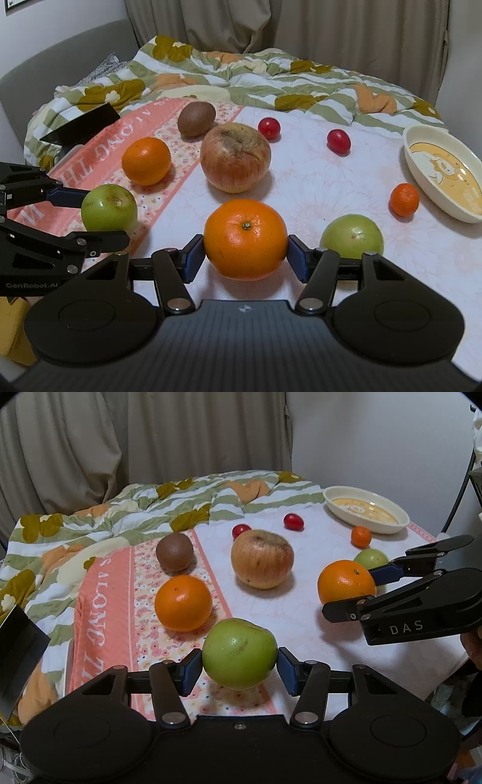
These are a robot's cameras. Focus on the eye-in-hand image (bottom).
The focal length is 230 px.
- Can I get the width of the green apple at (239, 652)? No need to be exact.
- About 5cm, judging by the image.
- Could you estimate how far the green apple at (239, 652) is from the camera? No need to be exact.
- It's 13cm away.
